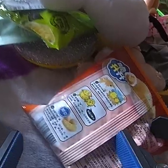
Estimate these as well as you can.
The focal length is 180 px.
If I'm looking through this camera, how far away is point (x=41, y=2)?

around 5.8 inches

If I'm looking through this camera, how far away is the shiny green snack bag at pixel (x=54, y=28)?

around 5.9 inches

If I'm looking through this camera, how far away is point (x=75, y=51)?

around 7.1 inches

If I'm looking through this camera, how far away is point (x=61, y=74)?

around 7.7 inches

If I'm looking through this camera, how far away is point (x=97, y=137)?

around 4.7 inches

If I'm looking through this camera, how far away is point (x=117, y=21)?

around 6.2 inches

